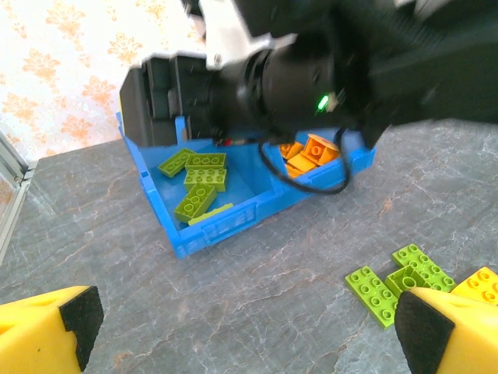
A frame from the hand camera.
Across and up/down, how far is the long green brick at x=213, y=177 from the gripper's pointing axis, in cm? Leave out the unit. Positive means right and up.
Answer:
(-5.6, -12.0)
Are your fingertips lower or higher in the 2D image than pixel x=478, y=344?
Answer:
higher
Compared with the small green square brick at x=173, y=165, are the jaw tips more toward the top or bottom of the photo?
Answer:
bottom
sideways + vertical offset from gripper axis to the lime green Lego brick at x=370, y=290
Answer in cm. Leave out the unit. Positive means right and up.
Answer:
(13.3, -17.3)
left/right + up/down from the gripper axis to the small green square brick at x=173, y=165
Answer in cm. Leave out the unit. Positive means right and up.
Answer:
(-12.7, -11.8)
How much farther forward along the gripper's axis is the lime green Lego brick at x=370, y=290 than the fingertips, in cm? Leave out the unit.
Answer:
18.3
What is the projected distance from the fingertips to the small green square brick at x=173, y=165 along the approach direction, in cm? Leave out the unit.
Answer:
40.6
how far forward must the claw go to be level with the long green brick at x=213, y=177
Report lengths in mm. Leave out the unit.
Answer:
363
